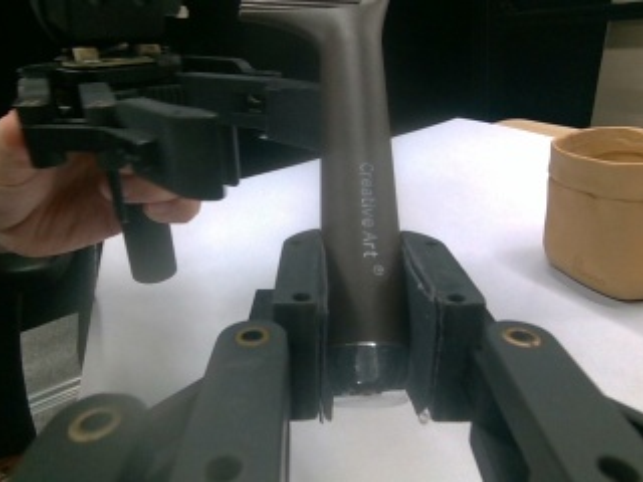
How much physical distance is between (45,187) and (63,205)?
2.2cm

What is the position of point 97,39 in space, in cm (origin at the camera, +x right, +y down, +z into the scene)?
(-9.1, -8.2, 17.5)

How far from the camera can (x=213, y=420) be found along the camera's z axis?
5.2cm

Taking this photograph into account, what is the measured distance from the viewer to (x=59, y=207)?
0.233 m

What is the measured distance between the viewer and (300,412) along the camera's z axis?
7.3 centimetres

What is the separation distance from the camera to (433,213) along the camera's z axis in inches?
14.96

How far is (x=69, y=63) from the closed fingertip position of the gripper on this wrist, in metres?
0.141

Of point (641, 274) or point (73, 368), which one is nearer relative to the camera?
point (641, 274)

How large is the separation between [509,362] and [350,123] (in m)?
0.058

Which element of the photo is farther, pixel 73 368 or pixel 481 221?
pixel 73 368

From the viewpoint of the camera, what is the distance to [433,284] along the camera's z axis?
0.253 ft

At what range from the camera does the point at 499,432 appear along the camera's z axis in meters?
0.063

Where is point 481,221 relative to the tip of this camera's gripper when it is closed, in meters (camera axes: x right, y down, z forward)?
(0.120, -0.022, 0.240)

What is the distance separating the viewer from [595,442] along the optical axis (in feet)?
0.156

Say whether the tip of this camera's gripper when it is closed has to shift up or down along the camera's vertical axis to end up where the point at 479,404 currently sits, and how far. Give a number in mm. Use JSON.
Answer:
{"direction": "down", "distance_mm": 20}

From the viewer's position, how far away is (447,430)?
188 millimetres

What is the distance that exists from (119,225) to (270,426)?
0.226m

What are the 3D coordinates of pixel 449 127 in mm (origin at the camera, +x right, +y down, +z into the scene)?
(180, -160, 616)

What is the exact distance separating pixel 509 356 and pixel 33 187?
8.65 inches

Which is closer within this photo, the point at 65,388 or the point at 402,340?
the point at 402,340

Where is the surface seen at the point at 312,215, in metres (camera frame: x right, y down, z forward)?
(-0.009, -0.024, 0.425)

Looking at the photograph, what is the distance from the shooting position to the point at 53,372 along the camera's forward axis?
4.277 feet

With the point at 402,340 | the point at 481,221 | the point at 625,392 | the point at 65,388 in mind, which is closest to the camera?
the point at 402,340

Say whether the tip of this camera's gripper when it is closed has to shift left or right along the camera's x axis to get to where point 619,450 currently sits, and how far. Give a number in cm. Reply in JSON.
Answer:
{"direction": "right", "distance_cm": 2.3}

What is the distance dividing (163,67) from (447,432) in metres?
0.198

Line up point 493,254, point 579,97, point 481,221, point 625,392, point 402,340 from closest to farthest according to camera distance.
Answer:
point 402,340, point 625,392, point 493,254, point 481,221, point 579,97

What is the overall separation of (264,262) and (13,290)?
0.204 meters
